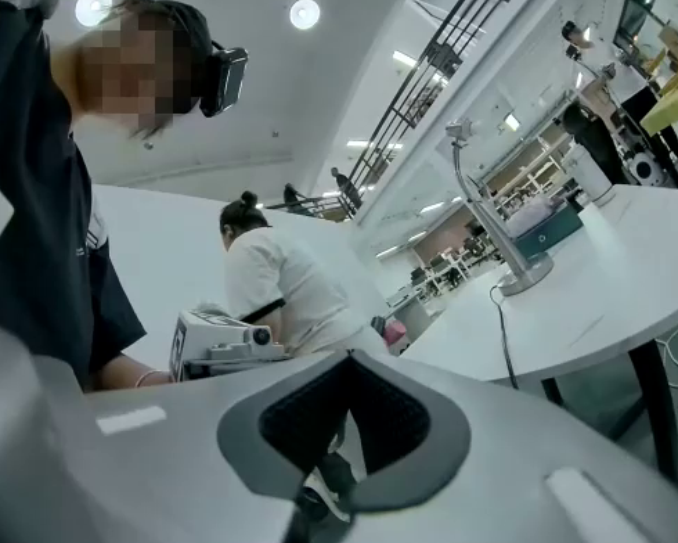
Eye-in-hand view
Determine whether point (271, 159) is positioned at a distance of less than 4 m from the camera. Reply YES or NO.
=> NO
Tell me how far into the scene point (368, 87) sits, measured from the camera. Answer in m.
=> 4.241
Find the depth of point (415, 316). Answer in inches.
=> 72.8
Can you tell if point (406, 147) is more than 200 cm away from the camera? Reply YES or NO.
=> YES
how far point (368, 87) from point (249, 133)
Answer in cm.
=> 337.5
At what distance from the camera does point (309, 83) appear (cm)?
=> 394.3
